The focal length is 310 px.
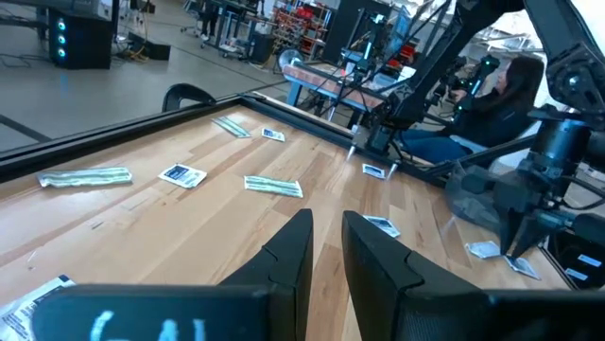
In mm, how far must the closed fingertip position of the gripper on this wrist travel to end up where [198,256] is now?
238

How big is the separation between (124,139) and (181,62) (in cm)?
465.1

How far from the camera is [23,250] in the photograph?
9.93 inches

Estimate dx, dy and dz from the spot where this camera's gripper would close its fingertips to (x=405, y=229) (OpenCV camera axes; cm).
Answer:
(15.3, 7.3, 38.9)

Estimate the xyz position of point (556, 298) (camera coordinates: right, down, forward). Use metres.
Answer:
(0.029, 0.015, 0.035)

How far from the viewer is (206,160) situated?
1.571 ft

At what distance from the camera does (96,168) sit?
37.6cm

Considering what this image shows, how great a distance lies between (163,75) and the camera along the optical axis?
12.903 feet

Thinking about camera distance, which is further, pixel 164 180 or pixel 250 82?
pixel 250 82

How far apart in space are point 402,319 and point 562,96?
464mm

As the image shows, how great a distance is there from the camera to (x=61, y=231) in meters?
0.280

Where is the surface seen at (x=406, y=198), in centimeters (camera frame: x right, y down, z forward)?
(20.6, 5.0, 61.7)

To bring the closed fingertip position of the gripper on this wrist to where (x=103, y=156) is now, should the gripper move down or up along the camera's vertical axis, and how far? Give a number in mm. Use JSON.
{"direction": "up", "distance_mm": 41}

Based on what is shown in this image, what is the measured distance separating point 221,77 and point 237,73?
0.770ft

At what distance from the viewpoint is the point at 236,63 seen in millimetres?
4456

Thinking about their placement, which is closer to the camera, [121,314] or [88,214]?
[121,314]

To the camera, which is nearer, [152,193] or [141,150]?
[152,193]

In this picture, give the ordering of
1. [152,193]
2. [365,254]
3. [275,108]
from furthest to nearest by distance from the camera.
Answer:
[275,108], [152,193], [365,254]

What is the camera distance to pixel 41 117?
2292mm

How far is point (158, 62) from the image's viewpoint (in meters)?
4.276

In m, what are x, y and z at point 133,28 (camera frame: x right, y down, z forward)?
(-2.382, -2.008, 4.216)

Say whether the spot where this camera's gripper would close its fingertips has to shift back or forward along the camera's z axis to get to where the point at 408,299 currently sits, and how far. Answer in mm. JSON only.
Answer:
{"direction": "back", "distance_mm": 52}

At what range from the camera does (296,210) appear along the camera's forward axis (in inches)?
17.28

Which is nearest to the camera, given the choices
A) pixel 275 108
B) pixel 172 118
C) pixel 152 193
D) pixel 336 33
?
pixel 152 193

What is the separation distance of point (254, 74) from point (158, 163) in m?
4.086

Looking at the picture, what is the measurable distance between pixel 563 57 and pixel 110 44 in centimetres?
413.2

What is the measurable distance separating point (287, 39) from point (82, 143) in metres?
4.143
